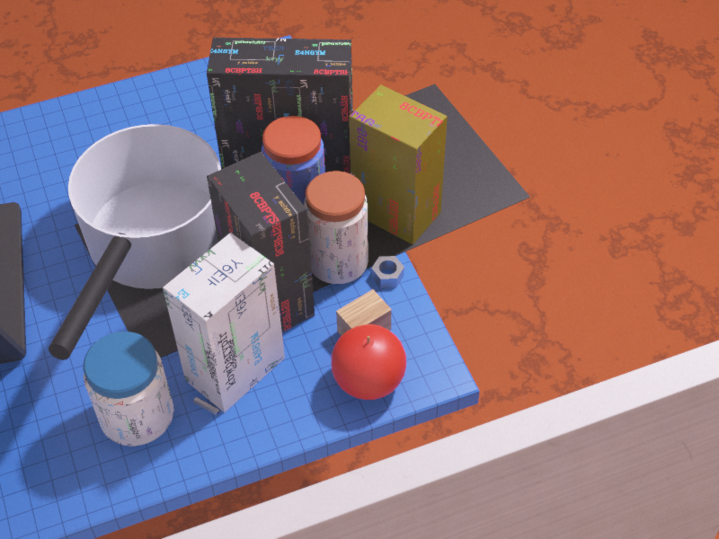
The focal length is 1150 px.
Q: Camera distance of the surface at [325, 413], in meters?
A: 1.21 m
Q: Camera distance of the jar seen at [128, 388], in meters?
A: 1.10 m
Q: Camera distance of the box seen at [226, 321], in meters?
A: 1.11 m
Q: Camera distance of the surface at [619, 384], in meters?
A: 0.60 m
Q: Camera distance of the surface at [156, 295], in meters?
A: 1.30 m
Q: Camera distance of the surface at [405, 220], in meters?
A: 1.32 m
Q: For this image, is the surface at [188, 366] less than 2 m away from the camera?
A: yes
